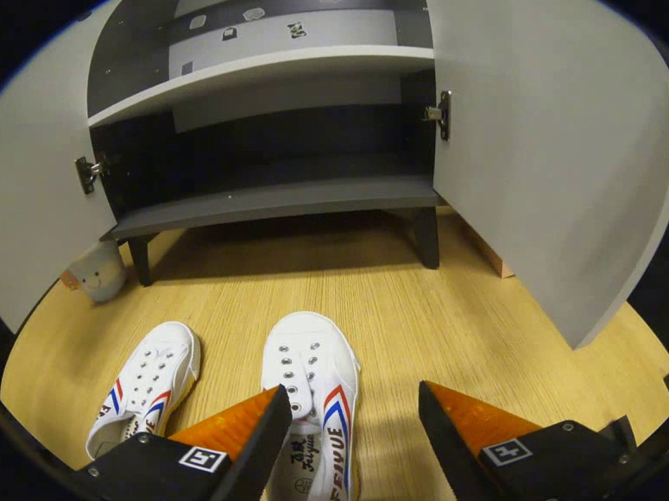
Question: What distance separates the open shoe cabinet at (276,197) from the camera? [centimetres]
Answer: 35.8cm.

Question: From the camera, how far is the spot at (209,391)? [centimetres]
Answer: 23.5cm.

Question: Please tell me the depth of the spot at (455,85) as seen from the camera. [centimetres]
Answer: 21.7cm.

